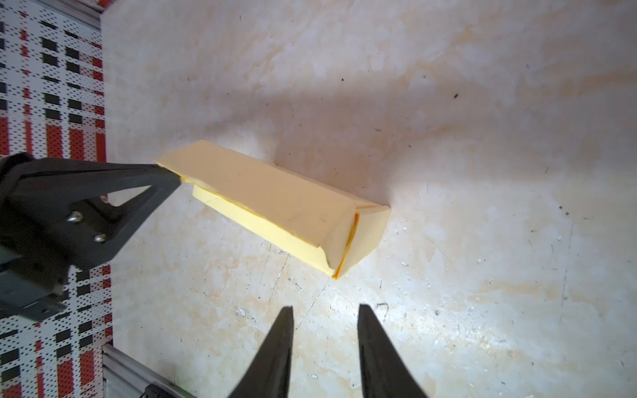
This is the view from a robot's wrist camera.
Operator: Hey, is the hand aimed at the paper box near x=326, y=226 to within about 1 cm? Answer yes or no.
Robot: no
Operator: Project the fingertip-to-paper box near x=326, y=226 vector onto the approach axis: how long is it? Round it.
Robot: 3 cm
